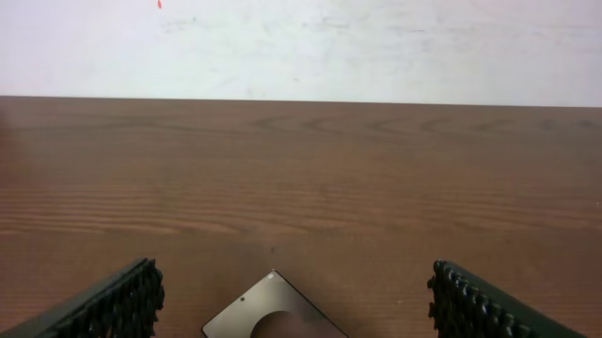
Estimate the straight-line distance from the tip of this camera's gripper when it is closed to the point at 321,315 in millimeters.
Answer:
172

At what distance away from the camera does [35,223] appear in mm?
317

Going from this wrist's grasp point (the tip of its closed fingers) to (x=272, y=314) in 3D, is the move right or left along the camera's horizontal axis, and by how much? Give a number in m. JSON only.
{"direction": "left", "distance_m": 0.024}

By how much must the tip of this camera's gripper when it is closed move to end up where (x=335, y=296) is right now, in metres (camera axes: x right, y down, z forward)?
(0.028, 0.078, 0.172)

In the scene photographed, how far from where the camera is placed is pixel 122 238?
306 mm

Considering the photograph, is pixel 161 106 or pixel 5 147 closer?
pixel 5 147

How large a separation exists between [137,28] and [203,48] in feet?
0.365

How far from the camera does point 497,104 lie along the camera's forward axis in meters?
0.649

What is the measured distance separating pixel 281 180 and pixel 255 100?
26.1 centimetres

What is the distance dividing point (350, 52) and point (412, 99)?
16.7 centimetres

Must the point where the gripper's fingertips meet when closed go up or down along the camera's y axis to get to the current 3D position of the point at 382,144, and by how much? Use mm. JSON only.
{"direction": "up", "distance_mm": 74}

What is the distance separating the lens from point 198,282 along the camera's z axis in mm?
272

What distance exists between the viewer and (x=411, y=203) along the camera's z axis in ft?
1.222

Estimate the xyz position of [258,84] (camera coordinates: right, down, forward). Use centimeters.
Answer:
(-8.8, -16.3, 58.7)

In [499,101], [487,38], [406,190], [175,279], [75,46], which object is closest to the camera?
[175,279]

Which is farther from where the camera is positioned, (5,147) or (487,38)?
(487,38)

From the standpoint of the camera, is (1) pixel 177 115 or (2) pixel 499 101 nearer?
(1) pixel 177 115

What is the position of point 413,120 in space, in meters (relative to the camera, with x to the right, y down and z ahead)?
(0.202, -0.090, 0.563)

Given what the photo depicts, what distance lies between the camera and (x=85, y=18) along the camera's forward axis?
1.657 ft

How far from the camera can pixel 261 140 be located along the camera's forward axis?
478mm

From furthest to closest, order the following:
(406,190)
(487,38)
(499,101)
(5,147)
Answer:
(499,101), (487,38), (5,147), (406,190)

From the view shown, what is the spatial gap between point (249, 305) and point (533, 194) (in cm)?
38.7

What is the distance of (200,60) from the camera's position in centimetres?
55.4

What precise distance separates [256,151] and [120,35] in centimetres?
32.8

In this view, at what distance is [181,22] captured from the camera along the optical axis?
51.7 centimetres

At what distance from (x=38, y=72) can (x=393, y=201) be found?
25.67 inches

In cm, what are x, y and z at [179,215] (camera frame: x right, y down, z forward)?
(-13.8, 5.1, 33.7)
